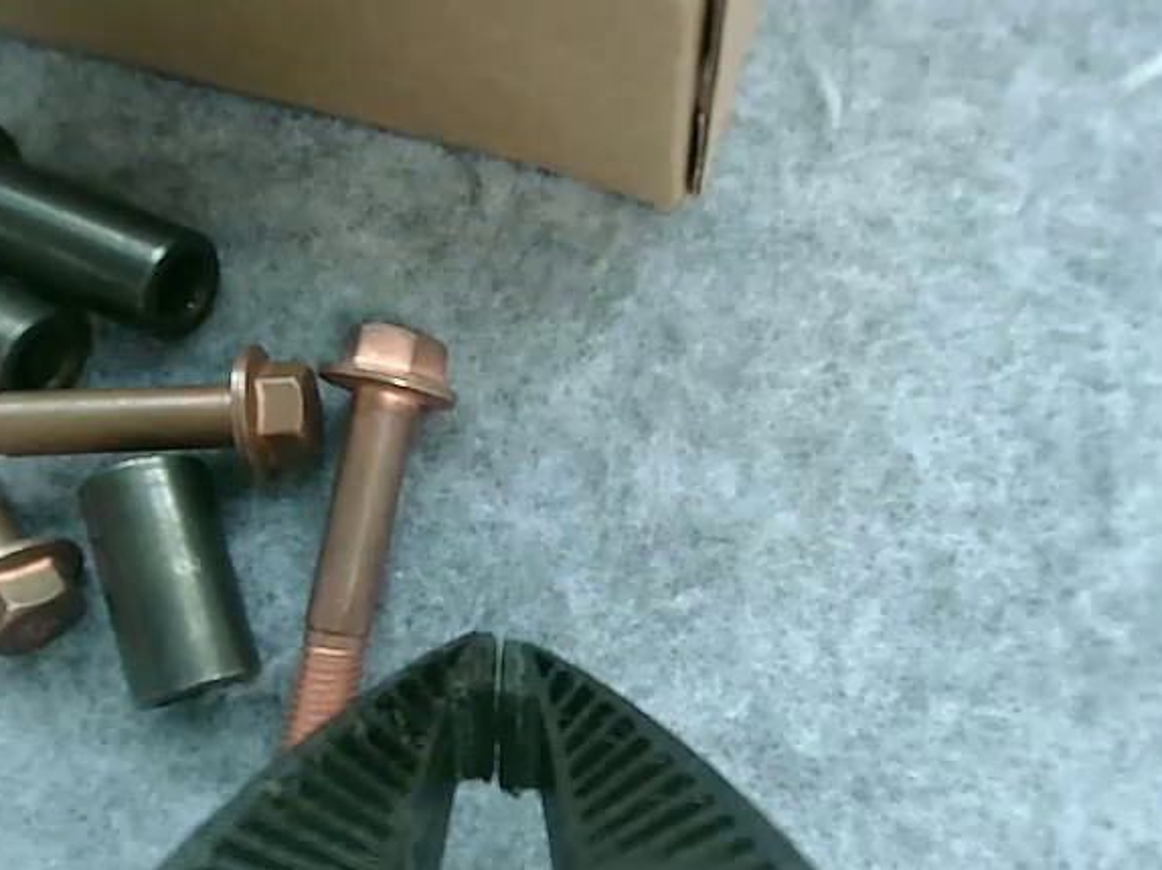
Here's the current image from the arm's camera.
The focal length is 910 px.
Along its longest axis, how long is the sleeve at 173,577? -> 3.5 centimeters.
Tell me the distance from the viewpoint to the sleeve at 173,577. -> 12.9 centimeters.
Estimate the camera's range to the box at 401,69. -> 13.3 centimeters.
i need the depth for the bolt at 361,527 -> 12.7 centimeters.
